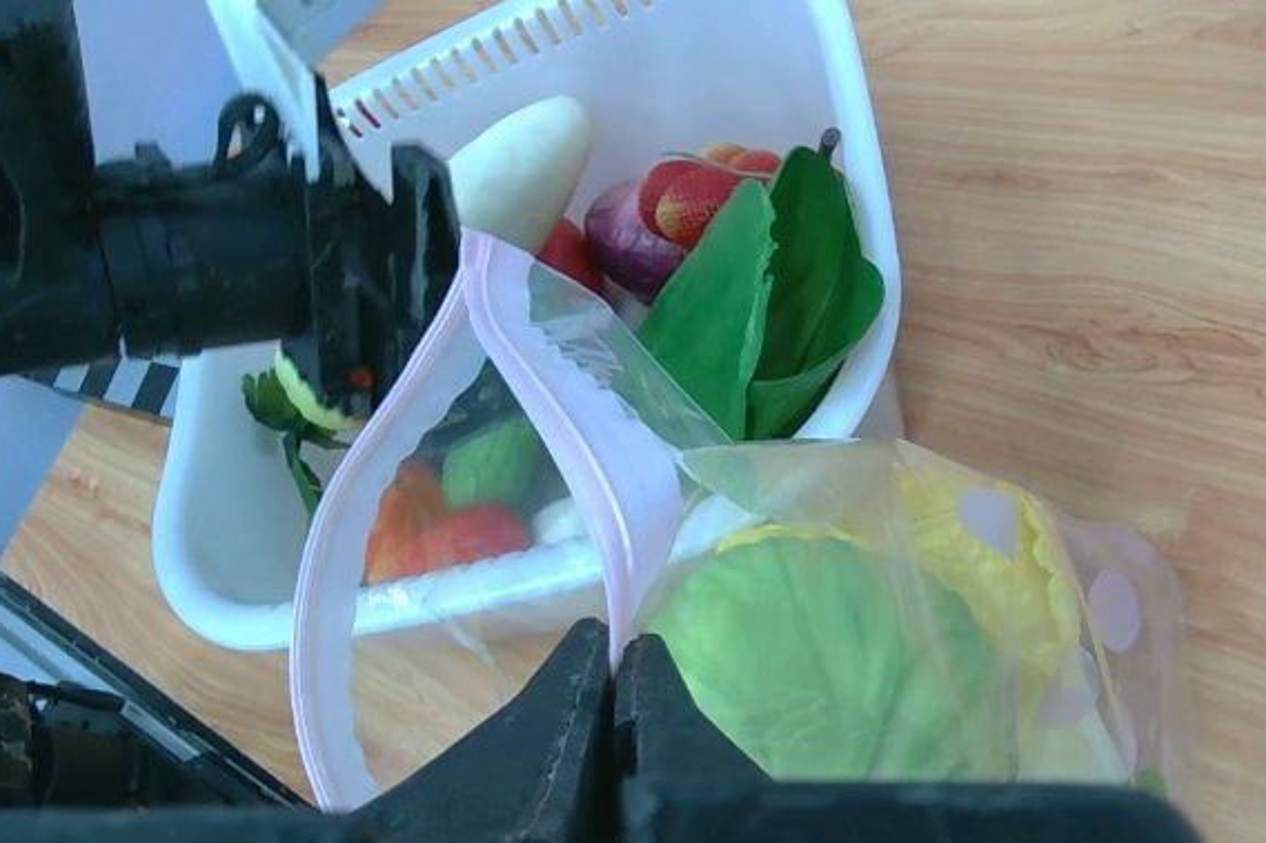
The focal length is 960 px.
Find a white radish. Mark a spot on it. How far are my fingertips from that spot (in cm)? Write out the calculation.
Where the fingertips would meet: pixel (617, 644), depth: about 14.9 cm
White radish: pixel (517, 167), depth: about 44.2 cm
Forward = object depth - fingertip depth = 44.2 - 14.9 = 29.3 cm
Right of the fingertips: about -5.8 cm
Down from the fingertips: about -18.6 cm
Distance = sqrt(forward^2 + right^2 + down^2) = sqrt(29.3^2 + (-5.8)^2 + (-18.6)^2) = 35.2 cm
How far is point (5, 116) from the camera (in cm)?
22.7
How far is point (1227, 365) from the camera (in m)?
0.399
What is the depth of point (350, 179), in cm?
29.1
